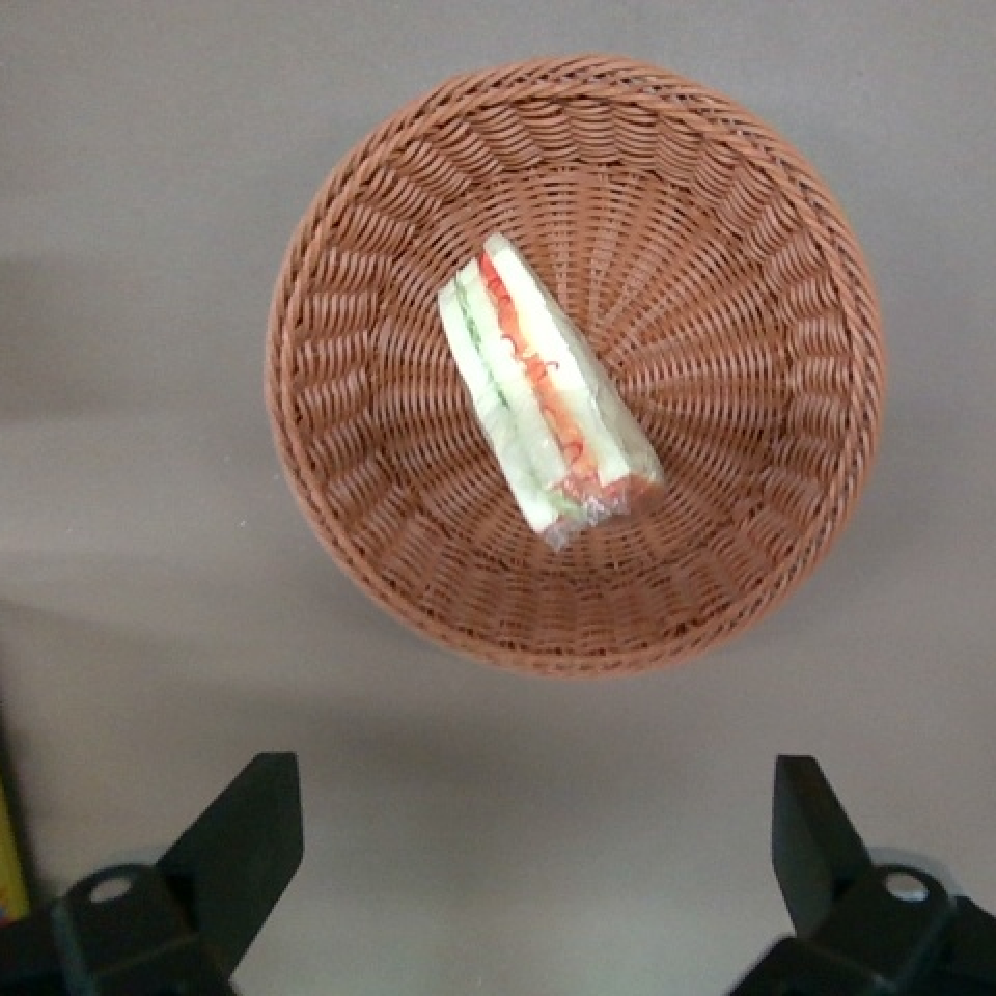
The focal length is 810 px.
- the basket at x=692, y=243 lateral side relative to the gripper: Right.
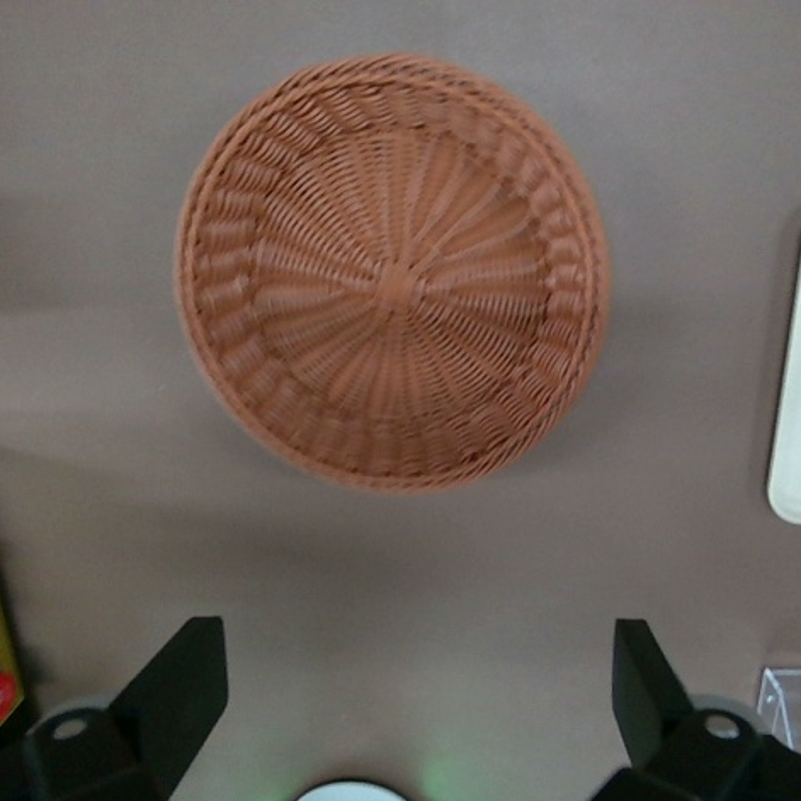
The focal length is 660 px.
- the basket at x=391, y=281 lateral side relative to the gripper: Left.
